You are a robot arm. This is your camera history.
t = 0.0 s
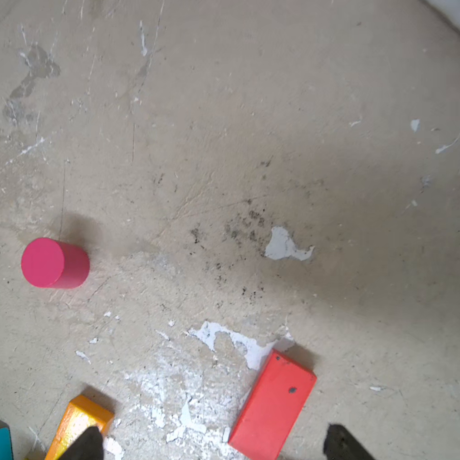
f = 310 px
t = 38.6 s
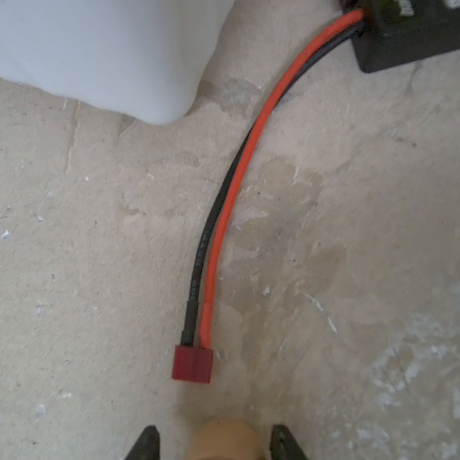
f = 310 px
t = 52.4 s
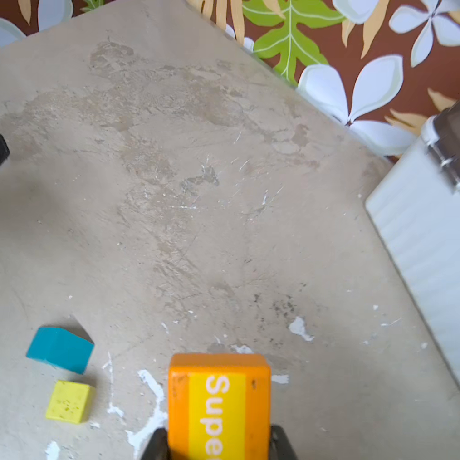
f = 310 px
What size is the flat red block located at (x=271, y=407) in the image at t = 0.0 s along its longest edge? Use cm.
6.1 centimeters
